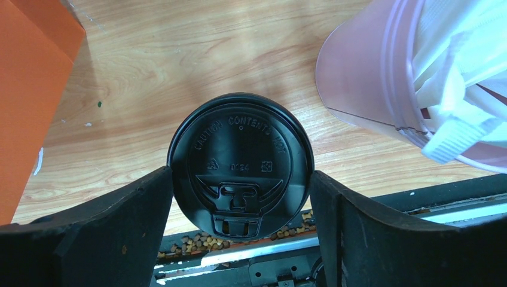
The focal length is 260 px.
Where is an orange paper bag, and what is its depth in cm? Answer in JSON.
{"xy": [41, 31], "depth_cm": 18.5}
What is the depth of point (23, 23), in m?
0.172
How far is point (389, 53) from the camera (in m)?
0.108
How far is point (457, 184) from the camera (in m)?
0.274
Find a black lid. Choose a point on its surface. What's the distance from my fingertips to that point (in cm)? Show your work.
Where the fingertips would meet: at (240, 173), depth: about 14.9 cm
Black lid: at (240, 156), depth: about 13.8 cm
Forward = object depth - fingertip depth = 13.8 - 14.9 = -1.1 cm
Right of the fingertips: about 0.0 cm
Down from the fingertips: about -1.0 cm
Total distance = sqrt(forward^2 + right^2 + down^2) = sqrt((-1.1)^2 + 0.0^2 + (-1.0)^2) = 1.5 cm
